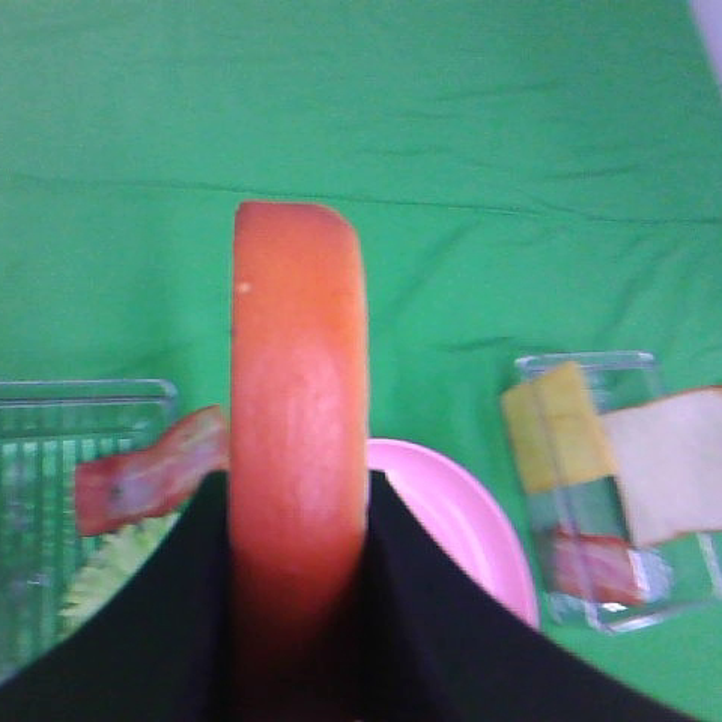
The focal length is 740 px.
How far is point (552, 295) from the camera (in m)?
0.663
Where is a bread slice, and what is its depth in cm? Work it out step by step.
Position in the image: (694, 450)
Opposite edges: (684, 392), (711, 530)
Span in pixels = sqrt((711 - 684)^2 + (530 - 392)^2) = 141 px
Real span: about 10.0 cm
Distance = focal length * real span / span in pixels = 740 * 10.0 / 141 = 52.5 cm
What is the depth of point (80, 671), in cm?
6.7
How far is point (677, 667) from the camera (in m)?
0.565
